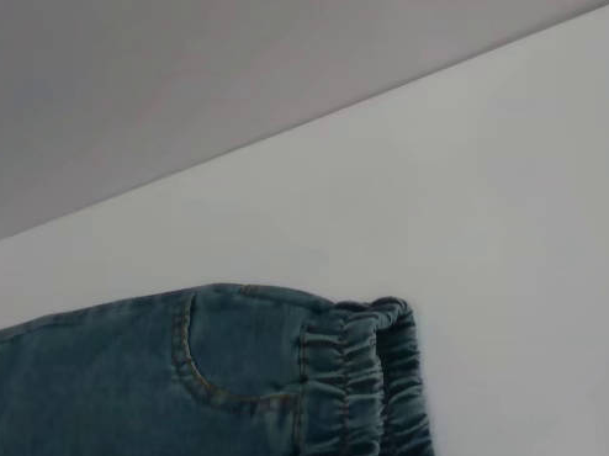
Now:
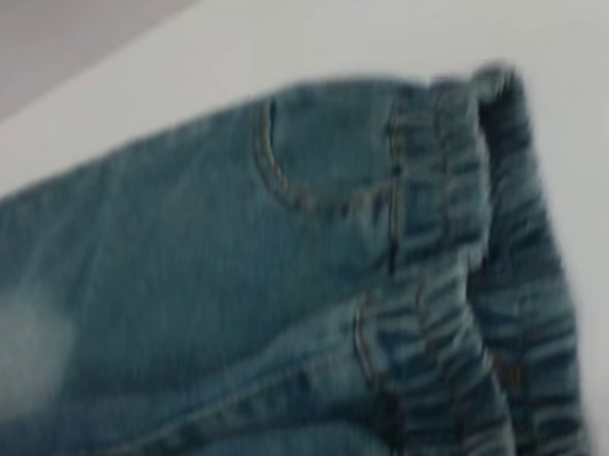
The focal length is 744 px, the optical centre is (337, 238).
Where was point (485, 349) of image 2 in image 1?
out of view
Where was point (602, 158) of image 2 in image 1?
[473, 388]
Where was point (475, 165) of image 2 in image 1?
[371, 386]
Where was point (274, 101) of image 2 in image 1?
[194, 300]
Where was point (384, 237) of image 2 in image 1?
[287, 439]
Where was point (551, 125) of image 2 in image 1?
[434, 353]
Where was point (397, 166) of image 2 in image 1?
[303, 376]
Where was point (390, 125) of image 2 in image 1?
[299, 339]
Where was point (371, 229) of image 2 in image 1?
[276, 431]
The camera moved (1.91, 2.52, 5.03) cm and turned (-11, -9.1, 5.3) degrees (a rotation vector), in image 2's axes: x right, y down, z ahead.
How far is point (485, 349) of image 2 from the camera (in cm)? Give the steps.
In image 1: out of view, so can't triangulate
Depth ≈ 26.9 cm
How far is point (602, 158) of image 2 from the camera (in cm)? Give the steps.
In image 1: (473, 388)
Lens distortion: small
Corrected for the turn = (473, 388) rotated by (11, 9.1, -5.3) degrees = (603, 227)
Shift in y = 227 - 158 = 69 px
Pixels from centre = 227 - 238 = -11 px
Depth = (focal length * move down - pixels from centre * move ahead) / shift = (744 * 2.52 - (-11) * 5.03) / 69 = (1874.88 - (-55.33)) / 69 = 1930.21 / 69 = 28.0 cm
